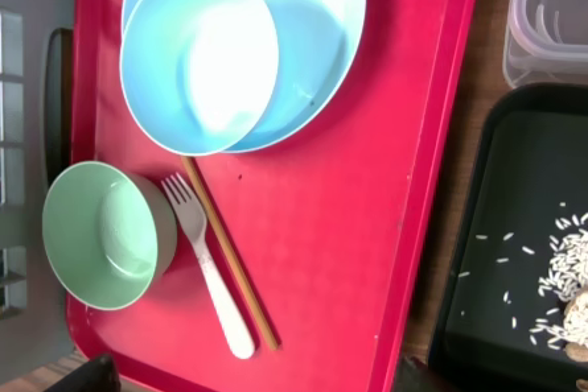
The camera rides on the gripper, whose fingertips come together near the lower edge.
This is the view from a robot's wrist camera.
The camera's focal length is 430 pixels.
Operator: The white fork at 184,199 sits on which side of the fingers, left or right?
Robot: Left.
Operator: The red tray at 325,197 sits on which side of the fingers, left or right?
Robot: Right.
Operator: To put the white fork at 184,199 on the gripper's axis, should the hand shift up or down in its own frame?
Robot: Down.
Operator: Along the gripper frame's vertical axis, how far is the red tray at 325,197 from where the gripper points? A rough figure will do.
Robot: 0.04 metres down.
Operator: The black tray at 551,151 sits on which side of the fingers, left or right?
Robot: Right.
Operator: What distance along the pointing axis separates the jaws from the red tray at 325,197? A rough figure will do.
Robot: 0.21 metres.
